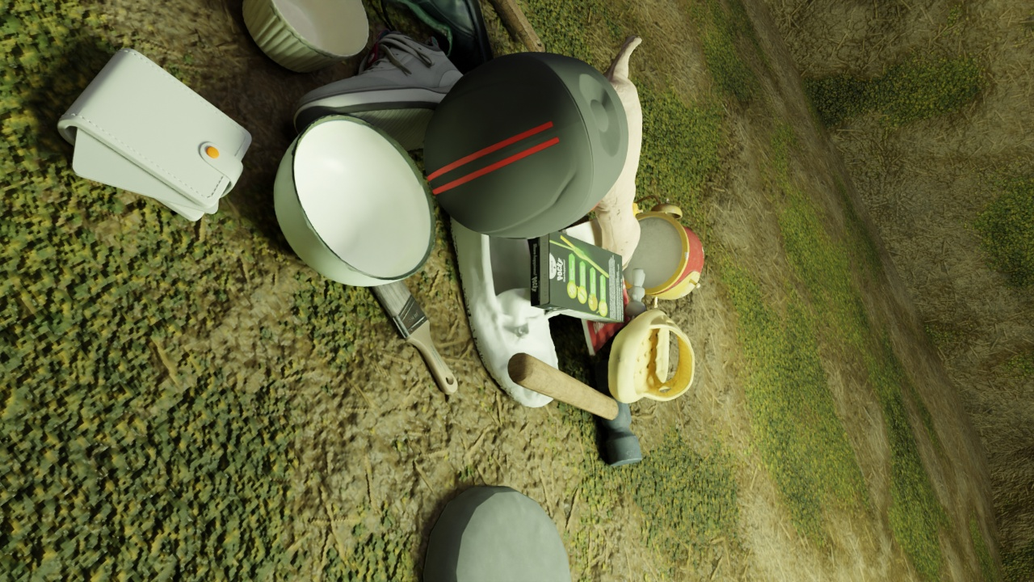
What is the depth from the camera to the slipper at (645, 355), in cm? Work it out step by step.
Edges: (653, 308), (653, 400)
Actual size across the line of sight ~ 11.3 cm
Size in pixels = 400 - 308 = 92 px
Focal length ~ 740 px
Distance from the camera = focal length * actual size / size in pixels = 740 * 11.3 / 92 = 90.9 cm
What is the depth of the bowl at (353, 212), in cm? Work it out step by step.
Edges: (351, 116), (351, 285)
Actual size across the line of sight ~ 14.9 cm
Size in pixels = 285 - 116 = 169 px
Distance from the camera = focal length * actual size / size in pixels = 740 * 14.9 / 169 = 65.2 cm
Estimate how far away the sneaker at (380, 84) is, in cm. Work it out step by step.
Edges: (294, 125), (462, 75)
Actual size across the line of sight ~ 17.7 cm
Size in pixels = sqrt((462 - 294)**2 + (125 - 75)**2) = 175 px
Distance from the camera = focal length * actual size / size in pixels = 740 * 17.7 / 175 = 74.8 cm
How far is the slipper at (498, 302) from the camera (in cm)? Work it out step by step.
Edges: (488, 235), (528, 407)
Actual size across the line of sight ~ 19.2 cm
Size in pixels = sqrt((528 - 488)**2 + (407 - 235)**2) = 177 px
Distance from the camera = focal length * actual size / size in pixels = 740 * 19.2 / 177 = 80.3 cm
